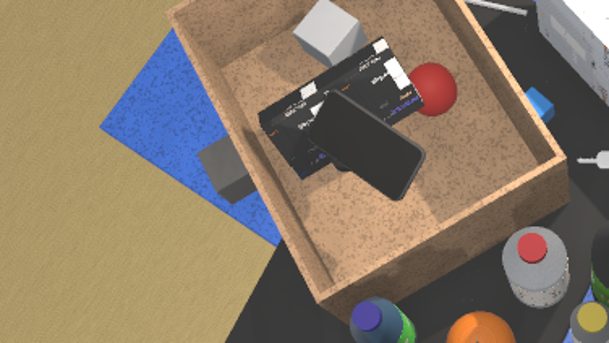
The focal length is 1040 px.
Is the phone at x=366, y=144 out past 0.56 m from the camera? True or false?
True.
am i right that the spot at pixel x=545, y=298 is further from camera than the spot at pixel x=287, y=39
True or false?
False.
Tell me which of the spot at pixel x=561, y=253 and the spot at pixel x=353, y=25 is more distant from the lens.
Farther: the spot at pixel x=353, y=25
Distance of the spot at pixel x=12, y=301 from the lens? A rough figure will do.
2.3 m, roughly.
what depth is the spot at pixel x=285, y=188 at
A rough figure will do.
I'd say 1.3 m.
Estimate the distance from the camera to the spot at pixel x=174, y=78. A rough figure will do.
Its depth is about 1.4 m.
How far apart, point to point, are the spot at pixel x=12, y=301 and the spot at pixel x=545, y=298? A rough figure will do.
~1.5 m
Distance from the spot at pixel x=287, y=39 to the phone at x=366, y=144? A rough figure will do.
They're about 0.3 m apart.
